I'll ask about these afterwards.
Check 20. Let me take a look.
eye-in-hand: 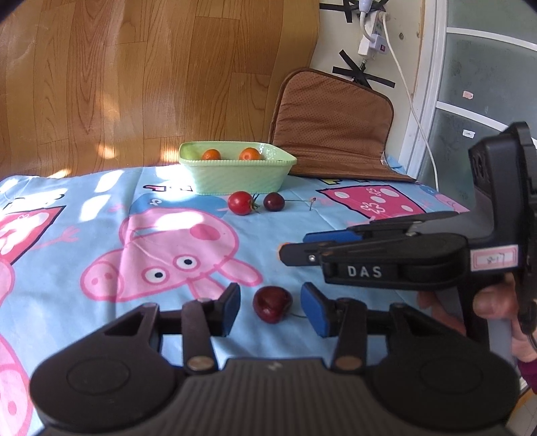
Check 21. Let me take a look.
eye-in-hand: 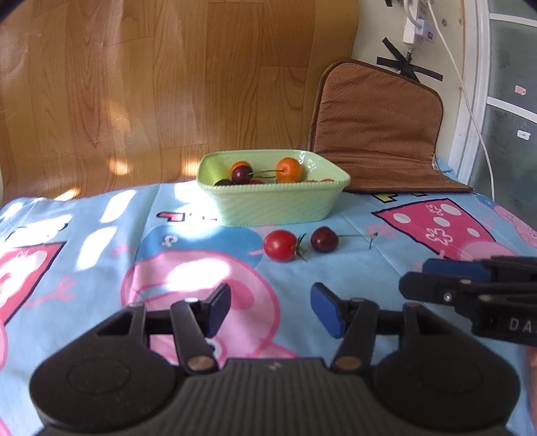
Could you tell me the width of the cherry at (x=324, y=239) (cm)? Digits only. 2.6
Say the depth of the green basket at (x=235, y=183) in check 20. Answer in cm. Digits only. 34.2
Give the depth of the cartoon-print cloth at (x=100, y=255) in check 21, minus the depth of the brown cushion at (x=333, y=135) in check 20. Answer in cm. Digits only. -38.1
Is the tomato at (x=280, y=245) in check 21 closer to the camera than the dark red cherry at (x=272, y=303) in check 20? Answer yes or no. no
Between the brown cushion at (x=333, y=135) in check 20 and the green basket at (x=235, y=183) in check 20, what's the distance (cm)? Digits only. 37.2
